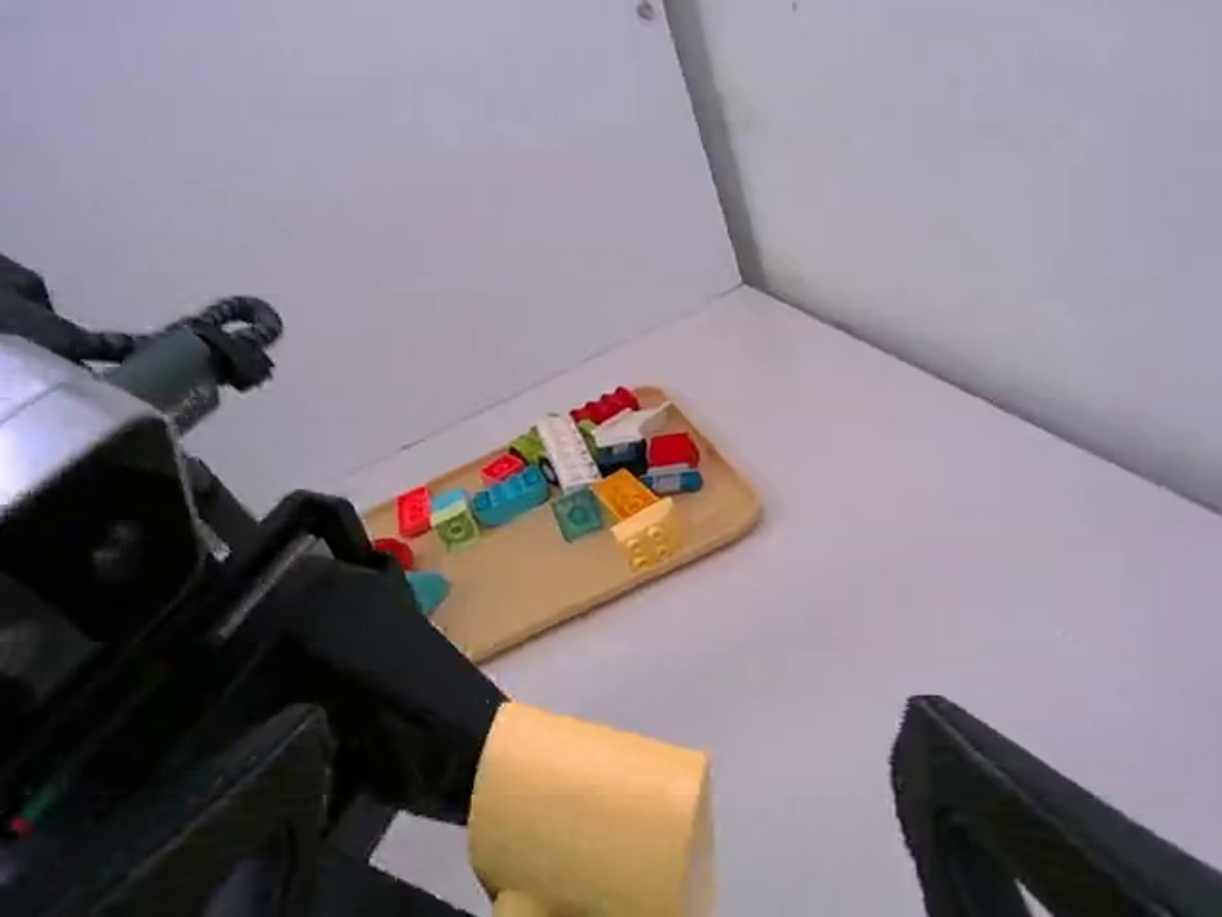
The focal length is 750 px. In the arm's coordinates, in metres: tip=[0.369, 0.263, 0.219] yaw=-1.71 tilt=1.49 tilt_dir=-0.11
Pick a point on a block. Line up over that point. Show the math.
Block: at (589, 814)
Going straight down, the gripper lands at: (639, 781)
Offset right in the picture ≈ -0.008 m
Offset up in the picture ≈ -0.002 m
Picture right, in the arm's axes = (cos(yaw), sin(yaw)) = (cos(-1.71), sin(-1.71)) = (-0.139, -0.990)
Picture up, in the arm's axes = (-sin(yaw), cos(yaw)) = (0.990, -0.139)
Move = offset right * picture right + offset up * picture up = -0.008 * (-0.139, -0.990) + (-0.002) * (0.990, -0.139) = (-0.001, 0.008) m
New position = tip + move = (0.369, 0.263) + (-0.001, 0.008) = (0.368, 0.271) m
Length of the move = sqrt((-0.001)^2 + 0.008^2) = 0.008 m
Already lined up (within 0.02 m)? 0.008 < 0.02, so yes
